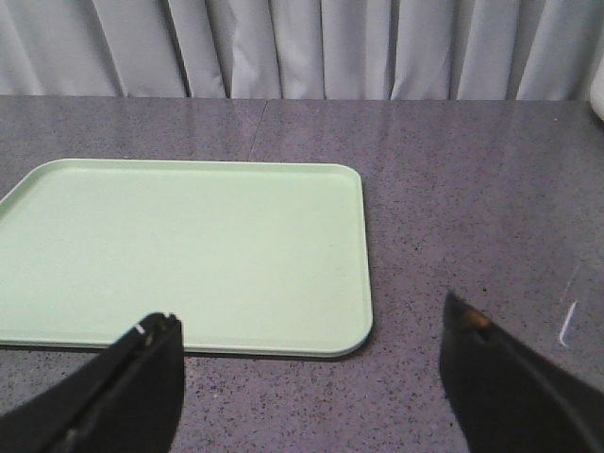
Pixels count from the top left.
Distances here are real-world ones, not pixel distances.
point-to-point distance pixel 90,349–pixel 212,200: 19.5 centimetres
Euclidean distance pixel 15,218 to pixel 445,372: 49.5 centimetres
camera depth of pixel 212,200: 49.4 centimetres
